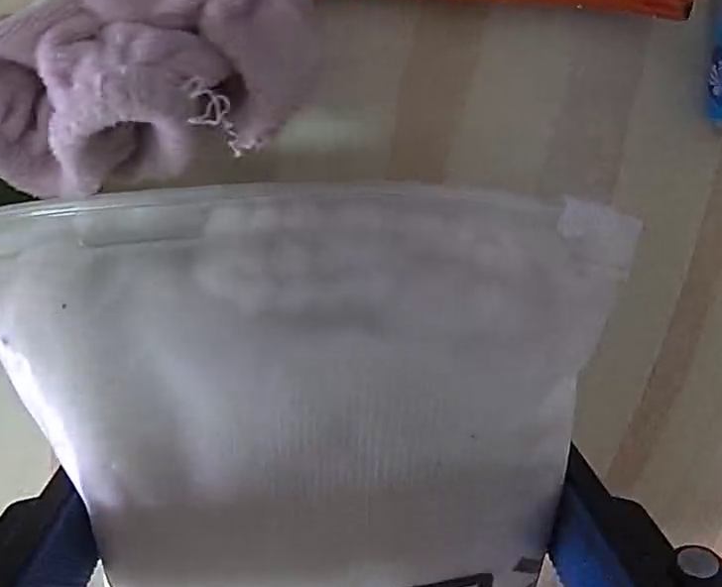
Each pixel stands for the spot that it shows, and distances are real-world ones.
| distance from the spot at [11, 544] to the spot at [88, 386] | 27 millimetres |
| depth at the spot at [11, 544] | 71 millimetres |
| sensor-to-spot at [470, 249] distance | 81 millimetres |
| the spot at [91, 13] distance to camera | 83 millimetres |
